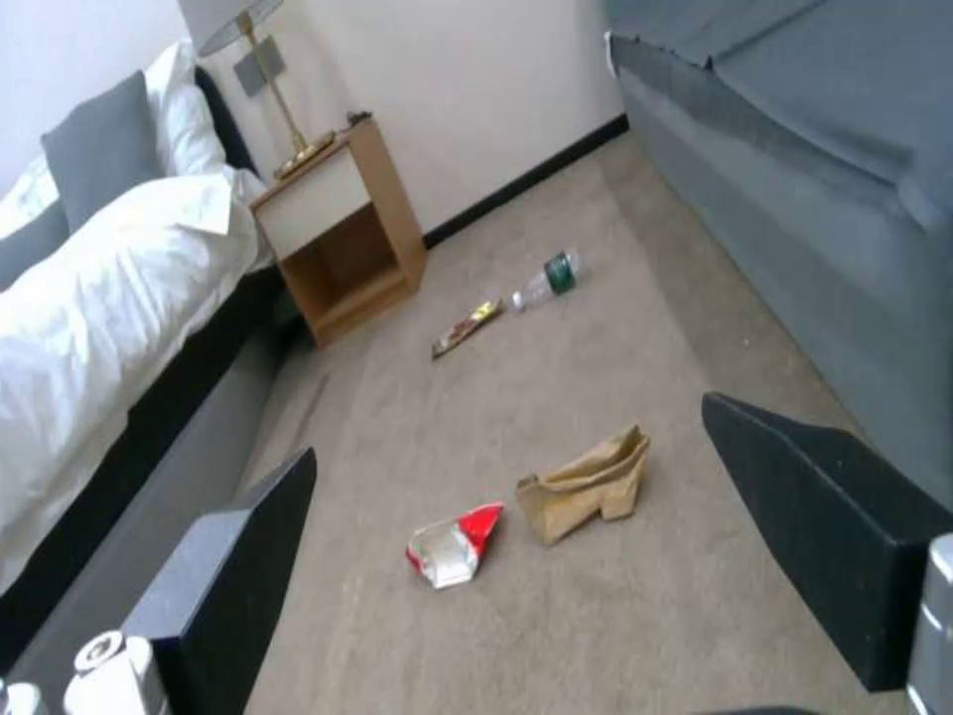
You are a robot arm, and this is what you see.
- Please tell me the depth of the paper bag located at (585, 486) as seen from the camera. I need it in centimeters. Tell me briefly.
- The camera sees the paper bag located at (585, 486) at a depth of 66.3 centimeters.
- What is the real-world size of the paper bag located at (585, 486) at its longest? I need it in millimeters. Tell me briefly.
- Lengthwise, the paper bag located at (585, 486) comes in at around 168 millimeters.
